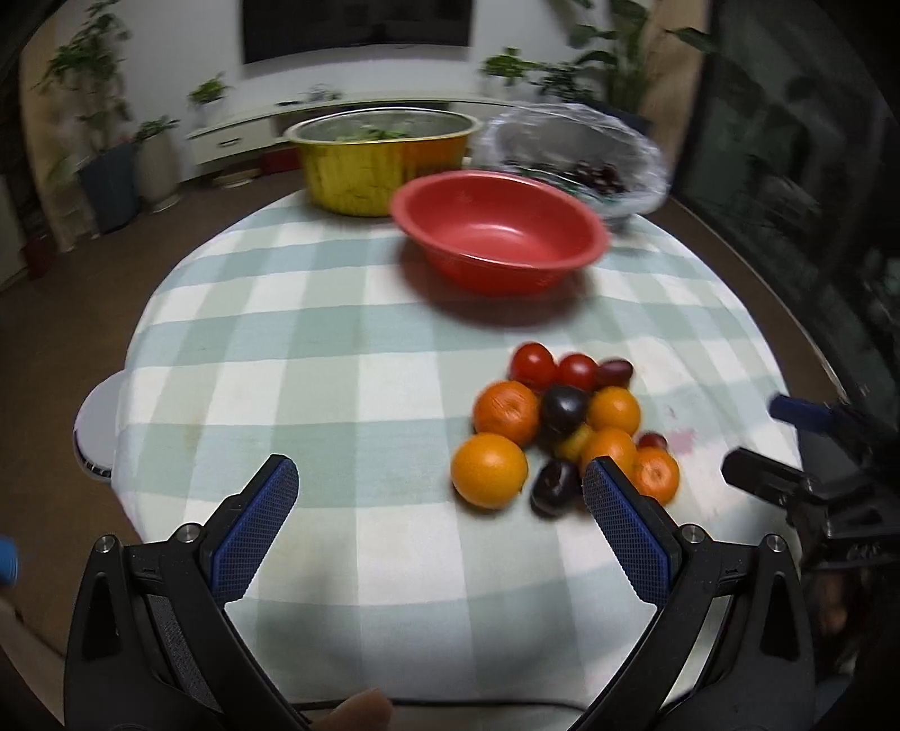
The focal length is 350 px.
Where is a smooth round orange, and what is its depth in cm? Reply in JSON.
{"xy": [489, 470], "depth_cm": 15.8}
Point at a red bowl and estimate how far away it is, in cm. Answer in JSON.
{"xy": [498, 232], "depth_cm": 36.0}
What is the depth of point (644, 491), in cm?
15.4
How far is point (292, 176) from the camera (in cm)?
163.9
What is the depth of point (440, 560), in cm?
15.6
